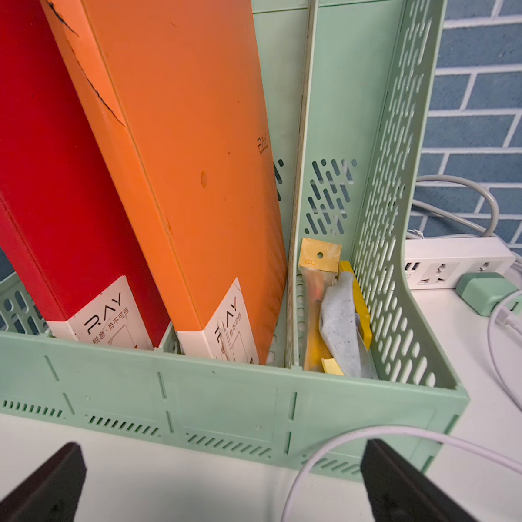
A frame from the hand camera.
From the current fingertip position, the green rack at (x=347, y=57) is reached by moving 12.2 cm to the right, 14.1 cm up and 28.5 cm forward.
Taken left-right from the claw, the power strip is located 24.2 cm to the right.
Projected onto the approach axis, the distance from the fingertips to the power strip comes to 24.1 cm.
